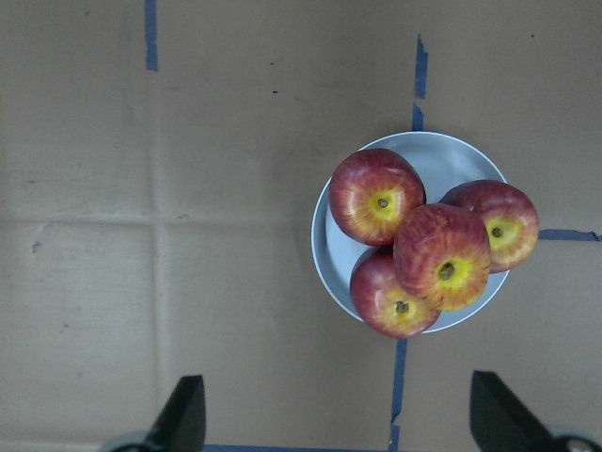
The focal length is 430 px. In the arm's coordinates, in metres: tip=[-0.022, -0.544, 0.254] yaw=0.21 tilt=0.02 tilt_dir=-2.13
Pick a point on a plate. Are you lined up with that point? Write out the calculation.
Plate: at (446, 162)
Where the gripper would land: (321, 262)
Error right in the picture ≈ 0.112 m
Error up in the picture ≈ 0.087 m
Picture right, in the arm's axes = (cos(yaw), sin(yaw)) = (cos(0.21), sin(0.21)) = (0.978, 0.208)
Picture up, in the arm's axes = (-sin(yaw), cos(yaw)) = (-0.208, 0.978)
Move = error right × picture right + error up × picture up = 0.112 × (0.978, 0.208) + 0.087 × (-0.208, 0.978) = (0.091, 0.108) m
New position = tip + move = (-0.022, -0.544) + (0.091, 0.108) = (0.069, -0.436) m
Length of the move = √(0.091² + 0.108²) = 0.141 m
Lined up (within 0.02 m)? 0.141 ≥ 0.02, so no
